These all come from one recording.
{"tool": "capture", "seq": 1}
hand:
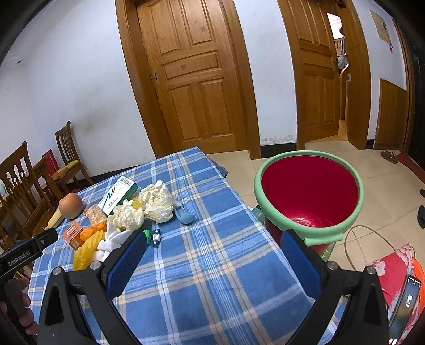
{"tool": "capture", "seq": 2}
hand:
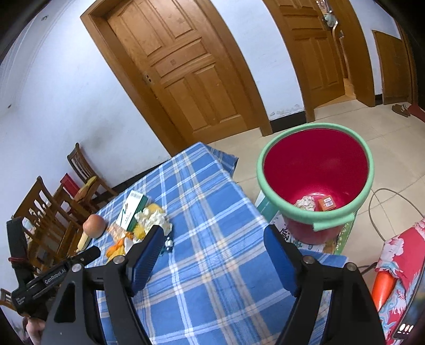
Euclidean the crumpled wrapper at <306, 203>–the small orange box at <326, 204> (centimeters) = 6.7
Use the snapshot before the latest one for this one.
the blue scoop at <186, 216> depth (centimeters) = 24.6
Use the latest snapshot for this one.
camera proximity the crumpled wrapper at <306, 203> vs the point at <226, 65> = crumpled wrapper at <306, 203>
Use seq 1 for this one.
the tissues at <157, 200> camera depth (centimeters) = 24.7
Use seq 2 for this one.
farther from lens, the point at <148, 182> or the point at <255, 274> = point at <148, 182>
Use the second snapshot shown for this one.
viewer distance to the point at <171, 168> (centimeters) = 45.2
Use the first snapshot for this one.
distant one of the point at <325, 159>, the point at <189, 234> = point at <325, 159>
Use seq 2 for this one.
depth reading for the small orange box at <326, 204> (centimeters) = 37.3
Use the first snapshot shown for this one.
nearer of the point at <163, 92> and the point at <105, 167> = point at <163, 92>
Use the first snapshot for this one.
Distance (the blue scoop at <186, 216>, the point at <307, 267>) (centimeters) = 20.0
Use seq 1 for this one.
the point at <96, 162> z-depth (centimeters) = 155.2
